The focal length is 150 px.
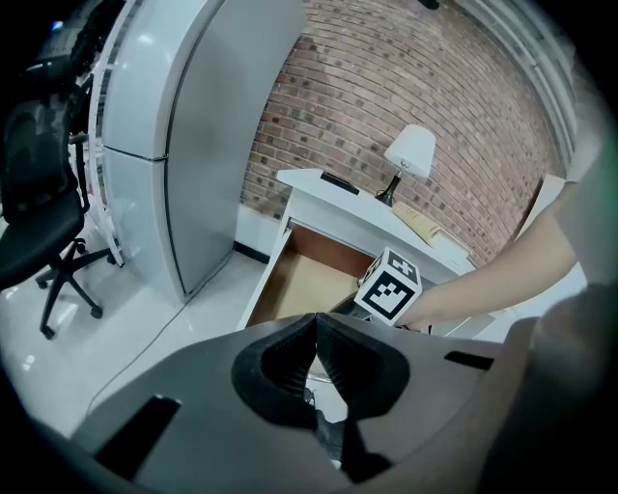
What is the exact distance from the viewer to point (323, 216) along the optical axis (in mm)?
306

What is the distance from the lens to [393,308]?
0.170 metres

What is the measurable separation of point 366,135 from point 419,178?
38.4 cm

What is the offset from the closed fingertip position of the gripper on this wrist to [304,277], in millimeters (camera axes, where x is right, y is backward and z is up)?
(-26, -305, -39)

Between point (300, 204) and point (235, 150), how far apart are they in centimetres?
53.3

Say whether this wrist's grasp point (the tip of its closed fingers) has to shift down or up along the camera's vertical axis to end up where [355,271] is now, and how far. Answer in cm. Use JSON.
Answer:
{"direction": "down", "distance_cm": 3.0}

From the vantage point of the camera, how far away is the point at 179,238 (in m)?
0.451

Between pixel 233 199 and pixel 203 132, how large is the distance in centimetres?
43.3

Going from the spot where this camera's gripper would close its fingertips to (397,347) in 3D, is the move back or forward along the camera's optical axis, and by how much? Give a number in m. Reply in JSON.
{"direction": "back", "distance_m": 0.058}

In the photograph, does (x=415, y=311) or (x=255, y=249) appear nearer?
(x=415, y=311)

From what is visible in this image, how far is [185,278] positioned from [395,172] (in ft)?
3.967

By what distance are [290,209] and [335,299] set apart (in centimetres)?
27.9

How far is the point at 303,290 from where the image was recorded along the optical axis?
1.292 feet

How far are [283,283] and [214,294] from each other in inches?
23.92

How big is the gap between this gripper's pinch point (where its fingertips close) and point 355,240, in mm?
245

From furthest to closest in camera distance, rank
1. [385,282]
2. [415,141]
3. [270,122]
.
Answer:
1. [270,122]
2. [415,141]
3. [385,282]

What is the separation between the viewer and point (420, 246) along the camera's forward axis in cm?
24.8

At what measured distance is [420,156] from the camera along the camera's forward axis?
1.441ft

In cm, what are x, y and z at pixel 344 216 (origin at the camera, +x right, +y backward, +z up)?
(6.9, -29.3, 6.0)

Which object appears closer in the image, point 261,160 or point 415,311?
point 415,311

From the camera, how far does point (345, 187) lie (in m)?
0.376

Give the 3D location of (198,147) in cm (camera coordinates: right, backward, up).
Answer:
(-36.9, -35.4, 32.4)

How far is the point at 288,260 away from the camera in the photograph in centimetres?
42.7

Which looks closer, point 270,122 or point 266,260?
point 270,122

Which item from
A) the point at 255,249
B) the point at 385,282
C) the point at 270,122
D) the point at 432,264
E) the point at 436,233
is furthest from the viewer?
the point at 255,249

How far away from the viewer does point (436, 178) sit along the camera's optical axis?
2.139 feet

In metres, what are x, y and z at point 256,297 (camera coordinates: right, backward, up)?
(-0.104, -0.262, -0.100)
